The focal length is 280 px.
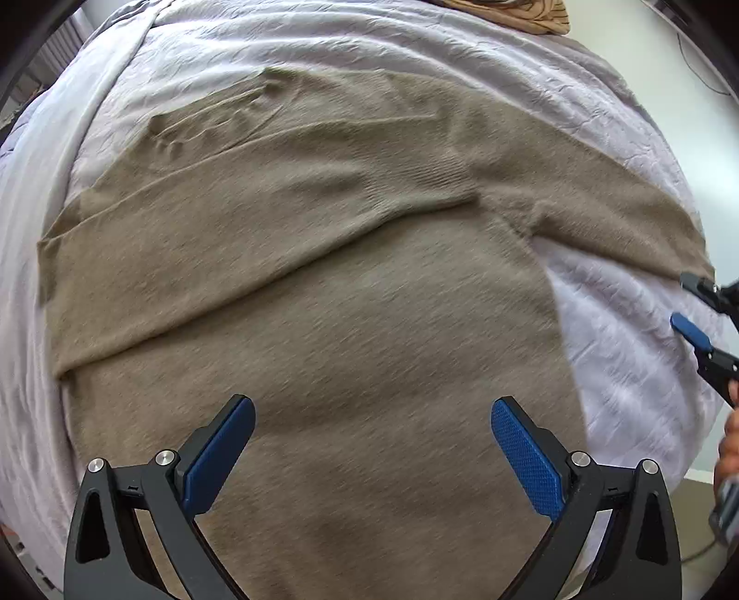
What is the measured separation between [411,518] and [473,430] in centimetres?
5.9

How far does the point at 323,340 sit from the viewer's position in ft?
0.49

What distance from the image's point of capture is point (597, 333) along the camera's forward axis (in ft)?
0.53

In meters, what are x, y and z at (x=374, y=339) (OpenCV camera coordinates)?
(0.002, 0.013, 0.151)

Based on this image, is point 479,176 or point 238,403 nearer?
point 238,403

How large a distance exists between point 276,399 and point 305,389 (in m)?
0.02

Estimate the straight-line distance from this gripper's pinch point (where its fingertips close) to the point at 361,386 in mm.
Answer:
13

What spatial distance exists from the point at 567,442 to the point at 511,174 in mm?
200

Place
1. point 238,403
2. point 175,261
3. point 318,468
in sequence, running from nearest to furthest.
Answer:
1. point 238,403
2. point 318,468
3. point 175,261

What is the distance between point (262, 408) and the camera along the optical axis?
0.445 ft

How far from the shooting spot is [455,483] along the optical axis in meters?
0.13

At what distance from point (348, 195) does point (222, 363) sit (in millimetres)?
128

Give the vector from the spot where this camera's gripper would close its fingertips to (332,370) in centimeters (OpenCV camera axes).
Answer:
(-1.9, -0.6, 1.4)

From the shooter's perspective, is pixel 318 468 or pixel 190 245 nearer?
pixel 318 468

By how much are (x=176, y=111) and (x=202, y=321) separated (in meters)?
0.21

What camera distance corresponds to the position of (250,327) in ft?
0.50

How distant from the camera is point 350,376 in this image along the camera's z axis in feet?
0.47

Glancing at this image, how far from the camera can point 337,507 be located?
0.405 feet

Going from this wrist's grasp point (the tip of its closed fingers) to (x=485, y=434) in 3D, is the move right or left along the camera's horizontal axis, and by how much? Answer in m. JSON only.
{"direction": "right", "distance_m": 0.064}

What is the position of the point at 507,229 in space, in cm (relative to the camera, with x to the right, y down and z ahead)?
(9.7, -6.0, 17.8)

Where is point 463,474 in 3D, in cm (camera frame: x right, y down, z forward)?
(5.0, 8.6, 13.1)

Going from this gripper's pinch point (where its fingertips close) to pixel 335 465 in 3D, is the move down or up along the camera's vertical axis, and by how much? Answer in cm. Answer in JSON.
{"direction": "down", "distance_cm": 4.1}

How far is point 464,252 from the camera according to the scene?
0.17 m

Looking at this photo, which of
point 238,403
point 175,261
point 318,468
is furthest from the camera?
point 175,261

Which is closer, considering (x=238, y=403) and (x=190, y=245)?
(x=238, y=403)

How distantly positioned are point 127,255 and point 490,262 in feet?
0.89

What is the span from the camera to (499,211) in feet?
0.59
